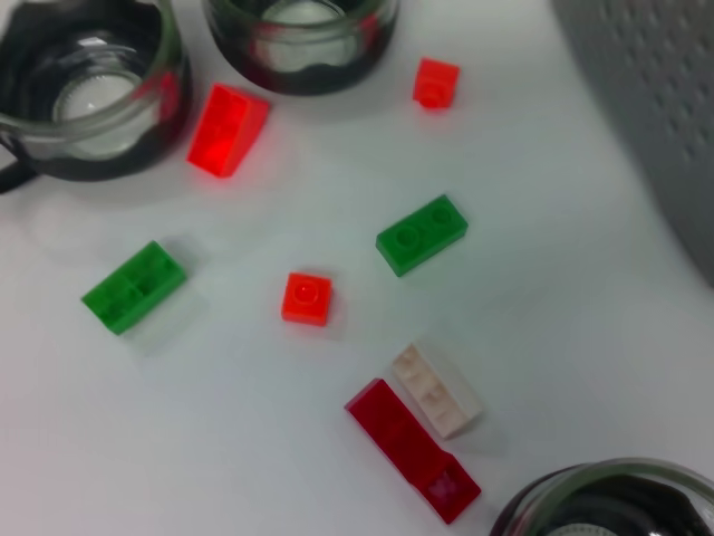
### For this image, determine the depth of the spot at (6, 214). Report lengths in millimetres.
Roughly 257 mm from the viewpoint.

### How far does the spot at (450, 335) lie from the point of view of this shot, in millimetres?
About 247 mm.

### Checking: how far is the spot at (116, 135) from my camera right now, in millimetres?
I'd say 239 mm.

